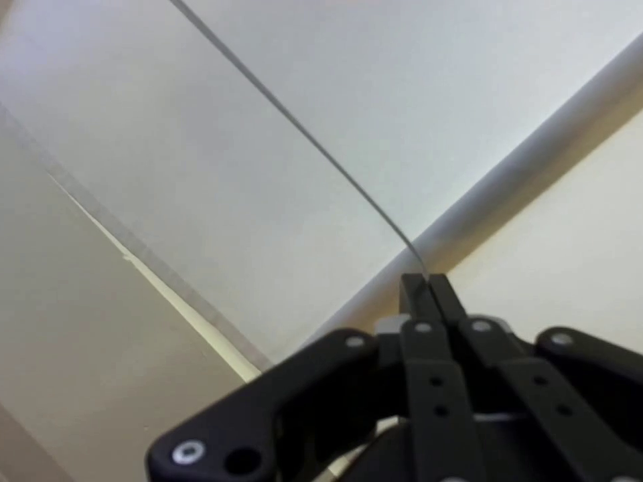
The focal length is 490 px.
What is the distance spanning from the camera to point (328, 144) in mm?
216

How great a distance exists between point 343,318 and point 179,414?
12.3 centimetres

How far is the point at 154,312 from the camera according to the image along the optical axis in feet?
0.898

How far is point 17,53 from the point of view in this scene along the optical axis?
0.818ft

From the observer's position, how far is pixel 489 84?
0.628 feet

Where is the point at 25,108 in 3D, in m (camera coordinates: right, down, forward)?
(-0.151, -0.068, 0.258)

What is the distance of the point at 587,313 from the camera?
203mm

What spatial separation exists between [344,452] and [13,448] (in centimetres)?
32.1

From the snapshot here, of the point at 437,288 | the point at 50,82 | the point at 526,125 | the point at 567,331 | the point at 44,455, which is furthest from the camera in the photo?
the point at 44,455

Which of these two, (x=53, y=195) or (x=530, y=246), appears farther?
(x=53, y=195)

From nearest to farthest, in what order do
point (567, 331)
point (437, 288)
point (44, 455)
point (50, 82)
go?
point (567, 331) → point (437, 288) → point (50, 82) → point (44, 455)

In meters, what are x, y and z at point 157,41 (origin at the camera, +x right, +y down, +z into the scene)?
(-0.074, -0.091, 0.227)

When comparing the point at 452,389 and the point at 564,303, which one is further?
the point at 564,303

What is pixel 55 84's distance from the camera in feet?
0.813

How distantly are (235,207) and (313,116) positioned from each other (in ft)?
0.190

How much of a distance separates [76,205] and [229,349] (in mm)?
117

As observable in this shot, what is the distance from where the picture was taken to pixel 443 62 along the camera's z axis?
194mm

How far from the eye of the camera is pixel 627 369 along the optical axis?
10.5cm

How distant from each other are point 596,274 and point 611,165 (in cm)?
4.5

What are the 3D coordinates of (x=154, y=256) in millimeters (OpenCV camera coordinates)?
(-85, 8, 253)

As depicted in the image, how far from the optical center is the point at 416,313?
137 millimetres

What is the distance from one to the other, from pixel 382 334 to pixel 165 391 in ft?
0.624
